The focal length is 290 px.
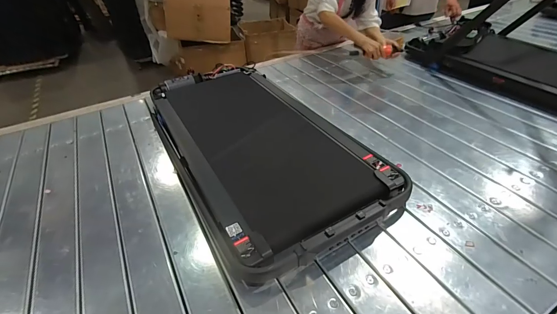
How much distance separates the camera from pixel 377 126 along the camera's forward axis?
4.113ft

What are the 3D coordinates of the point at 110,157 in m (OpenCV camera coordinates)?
(-0.635, 0.002, 1.114)

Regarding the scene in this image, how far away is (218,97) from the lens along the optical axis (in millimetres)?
1326

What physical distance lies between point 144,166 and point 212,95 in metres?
0.461

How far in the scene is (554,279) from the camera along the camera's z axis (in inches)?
25.51

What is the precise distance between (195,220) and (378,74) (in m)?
1.287

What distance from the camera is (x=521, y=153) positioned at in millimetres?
1012

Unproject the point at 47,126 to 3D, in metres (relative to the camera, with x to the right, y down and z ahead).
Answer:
(-1.054, -0.139, 1.346)

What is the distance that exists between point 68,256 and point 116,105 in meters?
0.941

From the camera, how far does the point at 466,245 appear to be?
729mm

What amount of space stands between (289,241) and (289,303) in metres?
0.130

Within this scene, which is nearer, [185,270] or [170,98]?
[185,270]

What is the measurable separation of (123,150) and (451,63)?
1.662 metres

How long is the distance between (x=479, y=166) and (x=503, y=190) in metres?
0.176

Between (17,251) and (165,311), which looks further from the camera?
(17,251)

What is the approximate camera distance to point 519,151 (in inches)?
40.22

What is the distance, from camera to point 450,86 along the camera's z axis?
4.807ft

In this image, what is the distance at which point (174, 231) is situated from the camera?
2.632ft

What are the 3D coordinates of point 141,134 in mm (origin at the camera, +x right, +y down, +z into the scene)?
(-570, -92, 1224)

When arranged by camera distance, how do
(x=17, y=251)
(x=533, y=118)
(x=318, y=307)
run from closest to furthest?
(x=318, y=307), (x=17, y=251), (x=533, y=118)

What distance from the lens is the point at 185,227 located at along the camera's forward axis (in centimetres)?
80.6

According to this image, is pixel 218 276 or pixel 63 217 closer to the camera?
pixel 218 276

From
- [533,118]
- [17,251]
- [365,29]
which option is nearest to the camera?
[17,251]
